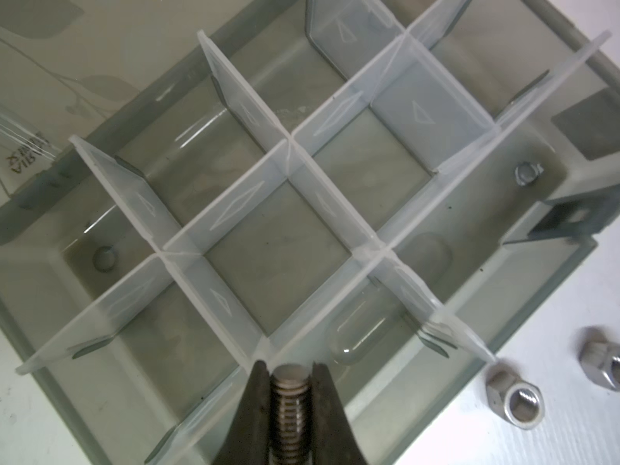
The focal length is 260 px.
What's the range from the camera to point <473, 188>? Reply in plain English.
Close to 177 mm.
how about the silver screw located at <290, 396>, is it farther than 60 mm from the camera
Yep
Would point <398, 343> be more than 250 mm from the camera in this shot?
Nope
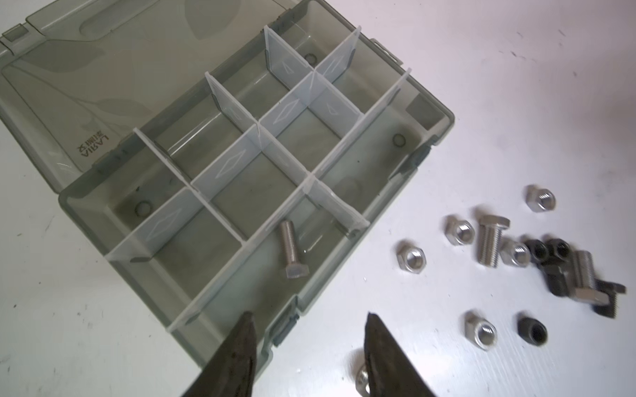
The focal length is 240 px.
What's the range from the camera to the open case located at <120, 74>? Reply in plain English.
Close to 243 mm.
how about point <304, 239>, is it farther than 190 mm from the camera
Yep
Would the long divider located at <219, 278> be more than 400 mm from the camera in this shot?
Nope
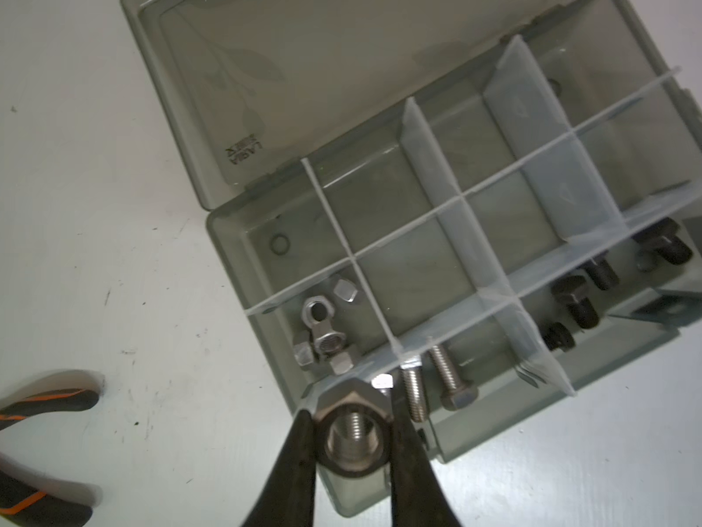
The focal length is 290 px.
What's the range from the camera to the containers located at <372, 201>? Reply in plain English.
Close to 229 mm.
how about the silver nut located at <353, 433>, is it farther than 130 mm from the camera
Nope
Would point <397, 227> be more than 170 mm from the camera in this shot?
Yep
